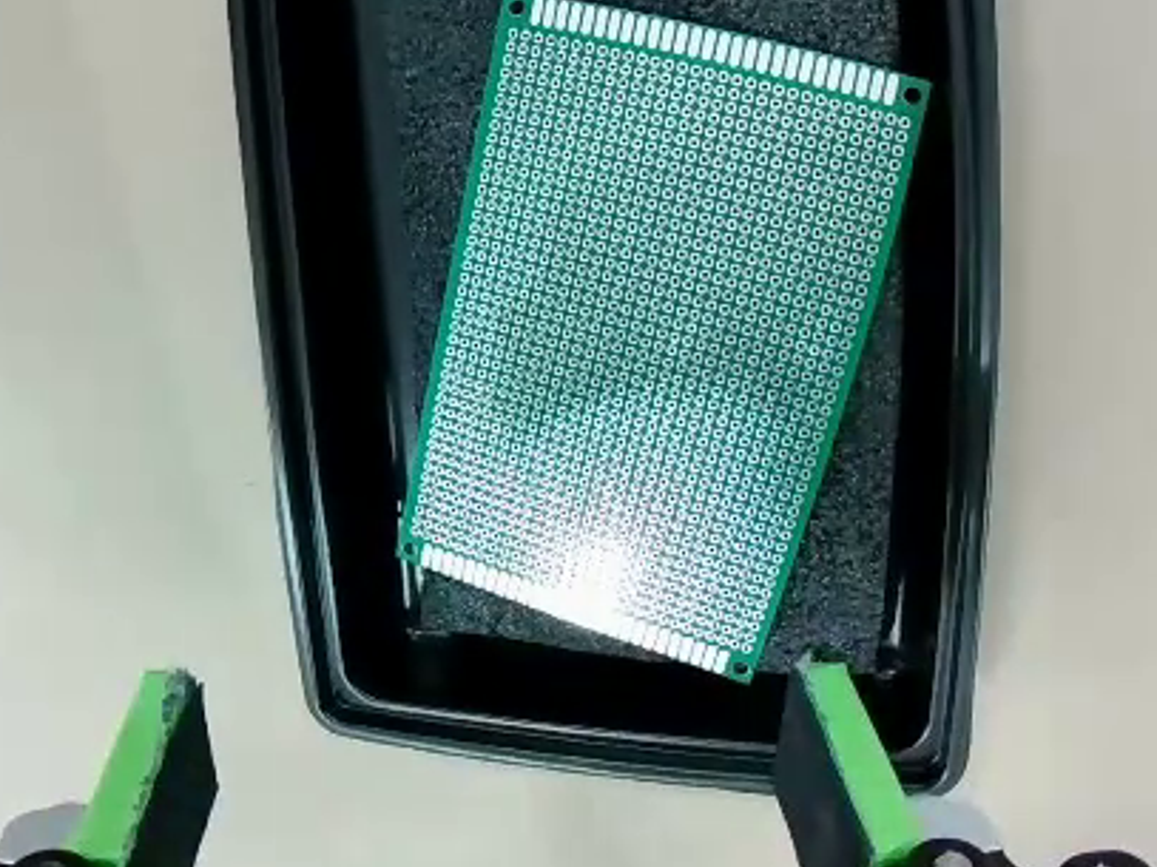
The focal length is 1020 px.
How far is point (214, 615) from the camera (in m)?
0.263
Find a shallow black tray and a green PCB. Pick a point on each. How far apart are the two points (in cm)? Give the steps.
Shallow black tray: pixel (280, 274), depth: about 19.8 cm
Green PCB: pixel (663, 328), depth: about 18.9 cm
Difference in the image plane: about 7.5 cm
Depth difference = 19.8 - 18.9 = 0.9 cm
Distance = sqrt(difference in the image plane^2 + depth difference^2) = sqrt(7.5^2 + 0.9^2) = 7.6 cm
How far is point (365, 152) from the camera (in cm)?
20.2
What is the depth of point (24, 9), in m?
0.239
